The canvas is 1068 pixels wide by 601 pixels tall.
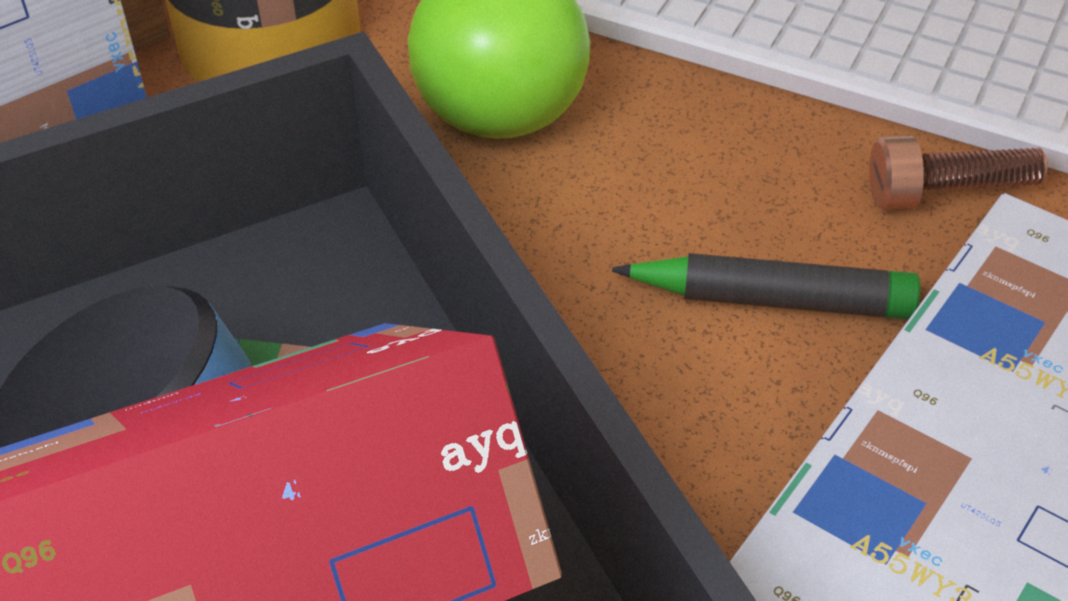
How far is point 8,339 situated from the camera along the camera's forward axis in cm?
56.9

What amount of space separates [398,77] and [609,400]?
0.912 ft

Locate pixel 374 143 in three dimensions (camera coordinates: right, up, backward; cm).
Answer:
(-6.5, 6.4, -58.6)

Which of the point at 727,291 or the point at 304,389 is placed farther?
the point at 727,291

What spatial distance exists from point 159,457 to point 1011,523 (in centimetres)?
29.5

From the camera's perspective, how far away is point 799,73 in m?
0.659

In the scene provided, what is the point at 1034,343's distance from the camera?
1.775 feet

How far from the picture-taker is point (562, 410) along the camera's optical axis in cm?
47.5

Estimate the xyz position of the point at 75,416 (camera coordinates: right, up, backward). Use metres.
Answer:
(-0.145, -0.037, -0.458)

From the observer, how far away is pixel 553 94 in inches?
24.13

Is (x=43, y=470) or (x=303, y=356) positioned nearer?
(x=43, y=470)

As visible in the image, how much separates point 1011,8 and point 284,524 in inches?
19.05

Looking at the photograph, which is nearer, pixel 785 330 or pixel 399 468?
pixel 399 468

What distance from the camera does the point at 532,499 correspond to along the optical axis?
0.366 m

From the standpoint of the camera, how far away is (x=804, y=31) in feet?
2.218

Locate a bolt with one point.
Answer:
(919, 172)

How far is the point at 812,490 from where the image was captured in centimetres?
49.8

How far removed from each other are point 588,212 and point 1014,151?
18.2cm
